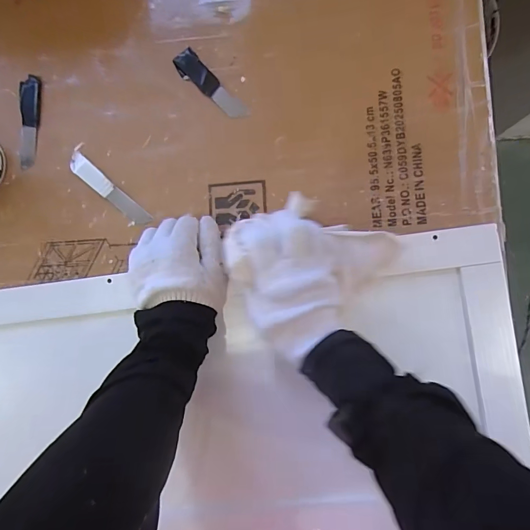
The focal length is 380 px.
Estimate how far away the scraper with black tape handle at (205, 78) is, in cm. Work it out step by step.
Opposite edges: (178, 54), (238, 117)
Real size ≈ 9.6 cm
Size in the image = √((238 − 178)² + (117 − 54)²) = 87 px
Distance = focal length × real size / size in the image = 380 × 9.6 / 87 = 41.9 cm
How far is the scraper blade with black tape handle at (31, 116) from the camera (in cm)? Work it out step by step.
Opposite edges: (30, 74), (30, 167)
Real size ≈ 10.8 cm
Size in the image = 167 − 74 = 93 px
Distance = focal length × real size / size in the image = 380 × 10.8 / 93 = 44.1 cm
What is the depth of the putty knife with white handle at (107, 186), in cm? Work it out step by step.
Opposite edges: (72, 153), (143, 224)
Real size ≈ 11.4 cm
Size in the image = √((143 − 72)² + (224 − 153)²) = 100 px
Distance = focal length × real size / size in the image = 380 × 11.4 / 100 = 43.3 cm
